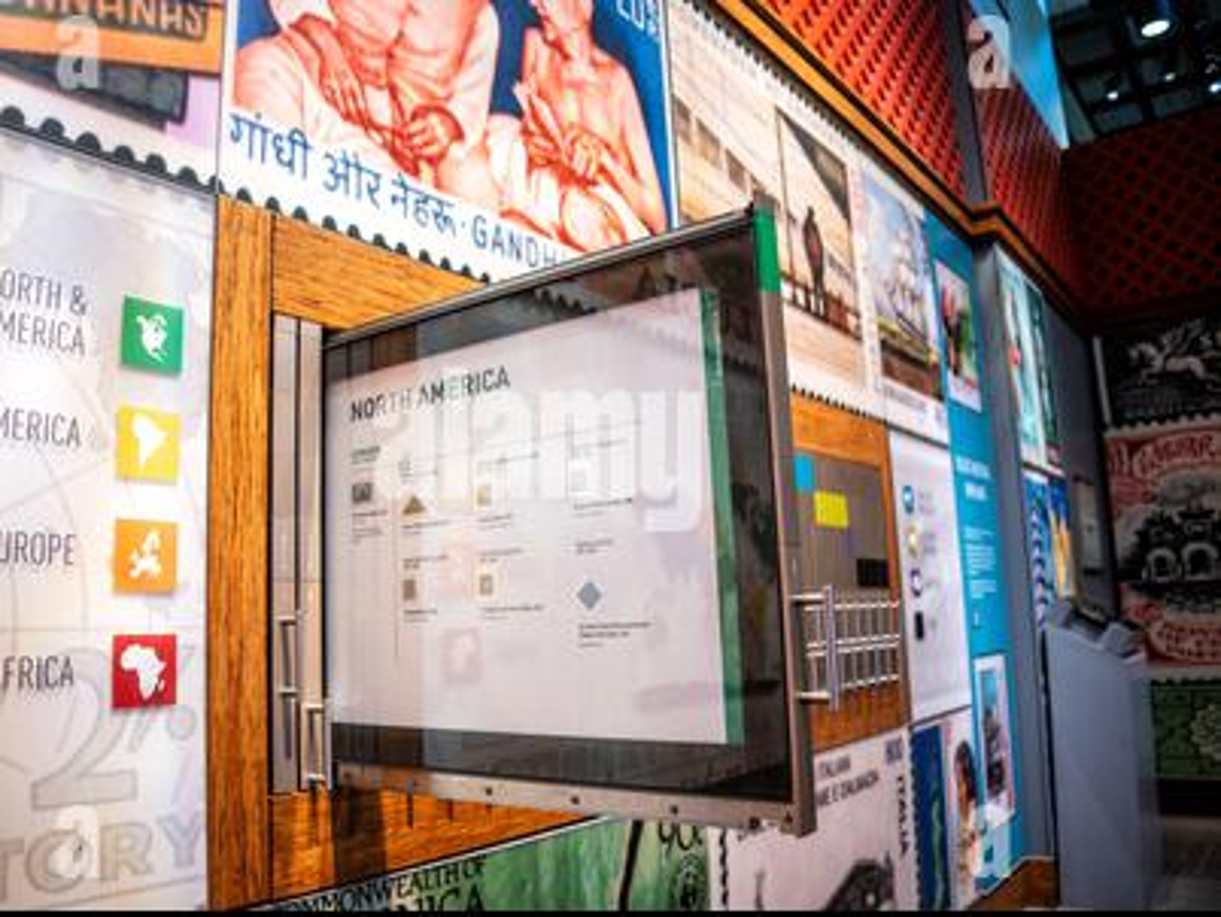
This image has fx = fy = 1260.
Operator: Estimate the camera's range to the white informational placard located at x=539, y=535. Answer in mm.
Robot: 1393 mm
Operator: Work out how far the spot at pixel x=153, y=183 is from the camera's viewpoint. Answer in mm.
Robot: 1496 mm
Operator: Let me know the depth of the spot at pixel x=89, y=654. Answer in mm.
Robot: 1381 mm
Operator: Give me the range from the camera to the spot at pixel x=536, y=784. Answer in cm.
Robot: 137.6 cm
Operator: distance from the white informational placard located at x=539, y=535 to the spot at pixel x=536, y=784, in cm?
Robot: 27.2 cm
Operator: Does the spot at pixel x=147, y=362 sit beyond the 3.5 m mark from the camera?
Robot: no
